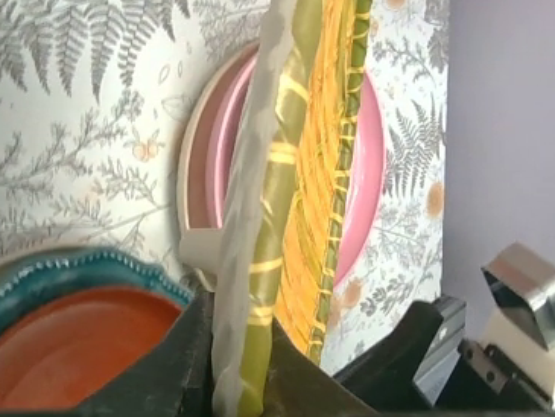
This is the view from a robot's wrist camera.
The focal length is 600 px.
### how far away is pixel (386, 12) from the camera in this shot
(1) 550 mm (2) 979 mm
(1)

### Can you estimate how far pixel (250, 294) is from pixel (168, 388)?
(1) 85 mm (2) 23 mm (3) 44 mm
(2)

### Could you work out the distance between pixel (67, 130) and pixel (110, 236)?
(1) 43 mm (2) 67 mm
(2)

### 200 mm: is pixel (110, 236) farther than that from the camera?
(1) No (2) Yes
(2)

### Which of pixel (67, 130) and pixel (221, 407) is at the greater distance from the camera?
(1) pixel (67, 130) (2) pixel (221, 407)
(1)

